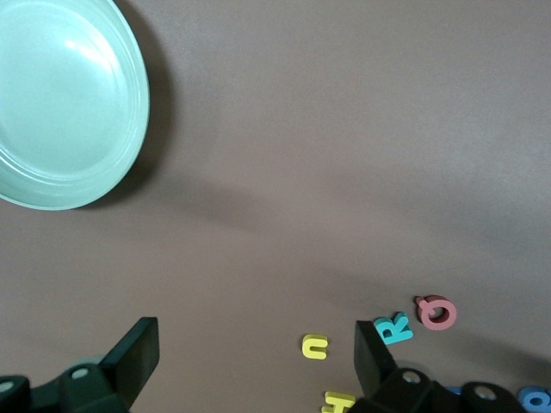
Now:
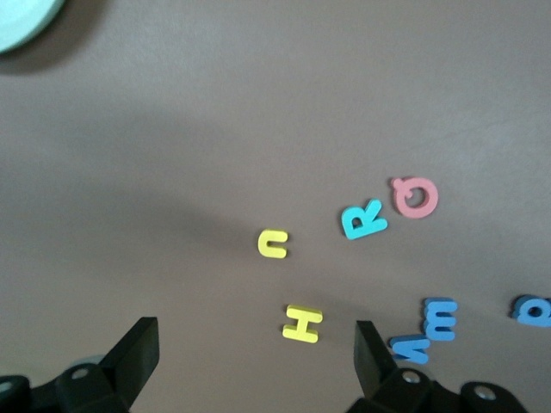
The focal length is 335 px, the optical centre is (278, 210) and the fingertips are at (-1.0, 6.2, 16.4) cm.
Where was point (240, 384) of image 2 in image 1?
out of view
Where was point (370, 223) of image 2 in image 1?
[399, 335]
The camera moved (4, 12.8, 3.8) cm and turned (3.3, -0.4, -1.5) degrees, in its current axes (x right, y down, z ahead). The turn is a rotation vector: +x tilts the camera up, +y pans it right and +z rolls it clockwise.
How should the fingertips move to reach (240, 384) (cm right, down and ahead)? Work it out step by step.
In image 1: out of view, so can't triangulate
Depth by eye ≈ 32.2 cm
Right of the camera ≈ -3.6 cm
Down from the camera ≈ 16.9 cm
Offset = (right, down, depth) - fingertips = (-3.6, 16.9, 32.2) - (-1.0, 6.2, 16.4) = (-2.6, 10.7, 15.8) cm
If I closed now, would that point be between the fingertips? no
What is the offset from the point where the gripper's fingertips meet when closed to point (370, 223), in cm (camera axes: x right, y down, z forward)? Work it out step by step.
In image 1: (399, 335)
Lens distortion: small
With the camera's turn undone = (399, 335) rotated by (-3.3, 0.4, 1.5) degrees = (401, 361)
Shift in y = 361 - 223 = 138 px
Pixels from centre = 361 - 210 = 151 px
Depth = (focal length · move down - pixels from centre · move ahead) / shift = (335 · 12.8 - 151 · 3.8) / 138 = (4288 - 573.8) / 138 = 3714.2 / 138 = 26.9 cm
Right of the camera = (x - centre x) · depth / focal length = (370 - 278) · 26.9 / 335 = 7.4 cm
Down from the camera = (y - centre y) · depth / focal length = (223 - 210) · 26.9 / 335 = 1.0 cm
Offset = (right, down, depth) - fingertips = (7.4, 1.0, 26.9) - (-1.0, 6.2, 16.4) = (8.4, -5.2, 10.5) cm
If I closed now, would that point be between the fingertips? no
